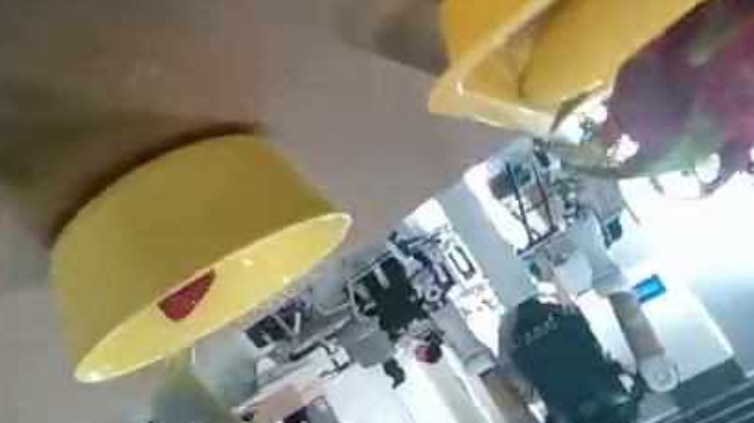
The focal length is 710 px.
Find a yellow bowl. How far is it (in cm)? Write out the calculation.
Pixel: (221, 212)
Endpoints: (62, 315), (301, 177)
Size in pixels = √((301 - 62)² + (315 - 177)²) = 276 px
Physical size ≈ 9.6 cm
Depth = focal length × physical size / size in pixels = 710 × 9.6 / 276 = 24.7 cm
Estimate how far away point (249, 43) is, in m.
0.212
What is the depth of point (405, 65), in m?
0.301
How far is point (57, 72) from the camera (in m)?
0.172
